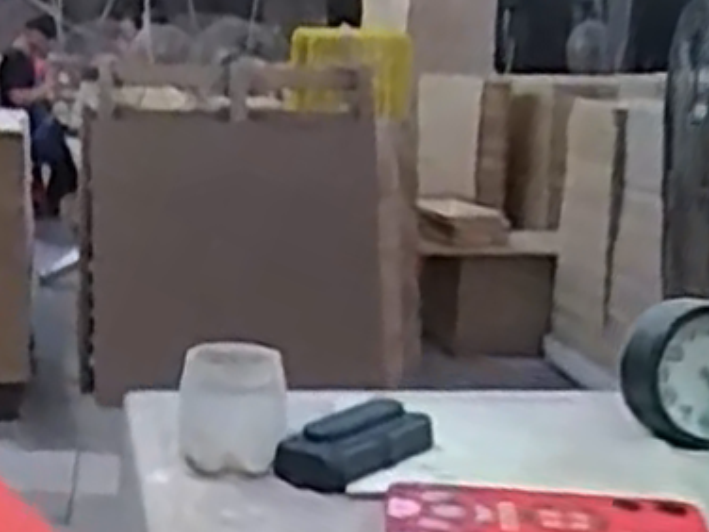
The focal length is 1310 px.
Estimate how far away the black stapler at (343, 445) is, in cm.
78.5
